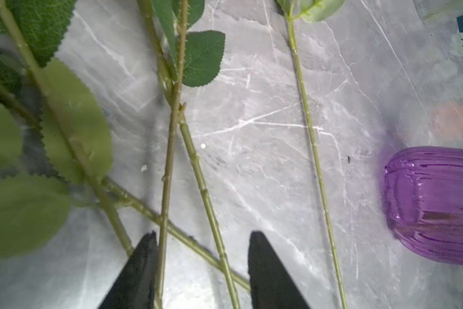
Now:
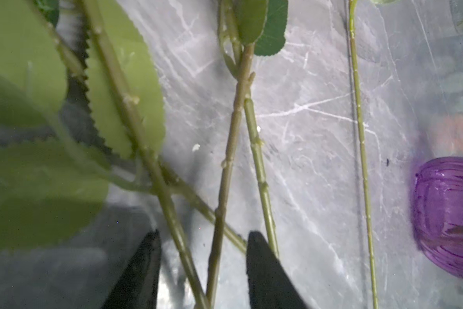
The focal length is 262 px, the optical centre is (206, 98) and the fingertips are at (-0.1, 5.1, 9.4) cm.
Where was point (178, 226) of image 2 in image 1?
[129, 231]
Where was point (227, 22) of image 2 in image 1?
[160, 65]
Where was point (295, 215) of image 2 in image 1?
[247, 215]
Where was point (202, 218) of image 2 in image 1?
[154, 224]
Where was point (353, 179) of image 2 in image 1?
[309, 178]
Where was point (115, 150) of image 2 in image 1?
[67, 178]
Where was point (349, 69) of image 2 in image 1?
[295, 81]
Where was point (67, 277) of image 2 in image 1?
[39, 276]
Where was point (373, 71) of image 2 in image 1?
[324, 78]
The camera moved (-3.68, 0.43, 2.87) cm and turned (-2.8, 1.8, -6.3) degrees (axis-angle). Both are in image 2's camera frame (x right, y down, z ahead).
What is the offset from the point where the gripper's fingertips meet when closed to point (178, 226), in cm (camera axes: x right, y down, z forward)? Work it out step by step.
In image 1: (129, 231)
Lens distortion: small
Corrected for the turn = (129, 231) rotated by (2.8, -1.8, 6.3) degrees = (108, 207)
Disparity in x = 108 - 178 = -70 px
Pixels from centre = 108 - 206 = -98 px
Depth = (focal length · move right - pixels from centre · move ahead) / disparity = (262 · (-3.68) - (-98) · 2.87) / (-70) = (-964.16 - (-281.26)) / (-70) = -682.9 / (-70) = 9.8 cm
Right of the camera ≈ -1.0 cm
Down from the camera ≈ 4.4 cm
From the fingertips = (right, down, depth) - fingertips = (-1.0, 4.4, 9.8) - (-0.1, 5.1, 9.4) = (-0.9, -0.7, 0.4) cm
Between the fingers? maybe
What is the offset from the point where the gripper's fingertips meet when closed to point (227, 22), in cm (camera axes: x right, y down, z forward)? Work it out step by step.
In image 1: (160, 65)
Lens distortion: small
Corrected for the turn = (160, 65) rotated by (2.8, -1.8, 6.3) degrees = (156, 46)
Disparity in x = 156 - 227 = -71 px
Pixels from centre = 156 - 206 = -50 px
Depth = (focal length · move right - pixels from centre · move ahead) / disparity = (262 · (-3.68) - (-50) · 2.87) / (-71) = (-964.16 - (-143.5)) / (-71) = -820.66 / (-71) = 11.6 cm
Right of the camera ≈ 0.9 cm
Down from the camera ≈ -3.1 cm
From the fingertips = (right, down, depth) - fingertips = (0.9, -3.1, 11.6) - (-0.1, 5.1, 9.4) = (1.0, -8.2, 2.2) cm
Between the fingers? no
